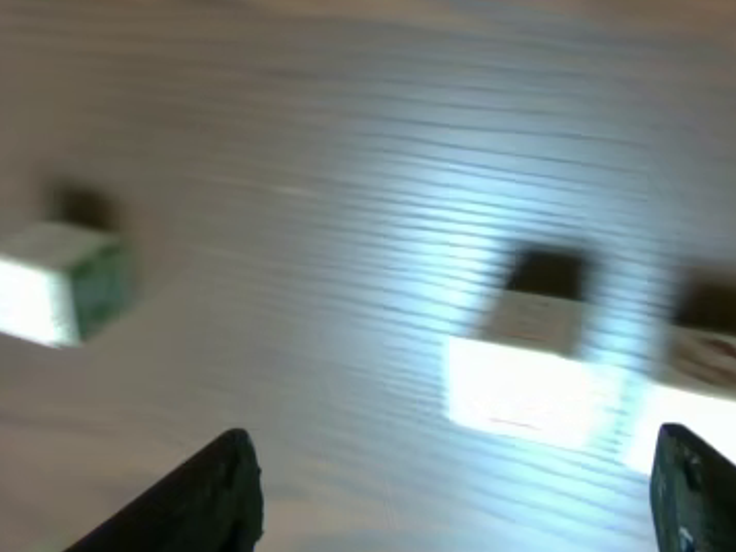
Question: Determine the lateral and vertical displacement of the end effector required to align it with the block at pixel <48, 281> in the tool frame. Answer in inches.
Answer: Move the gripper 5.0 inches to the left and 1.1 inches down.

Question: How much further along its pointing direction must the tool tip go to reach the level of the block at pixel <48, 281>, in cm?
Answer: The block at pixel <48, 281> is 11.3 centimeters ahead.

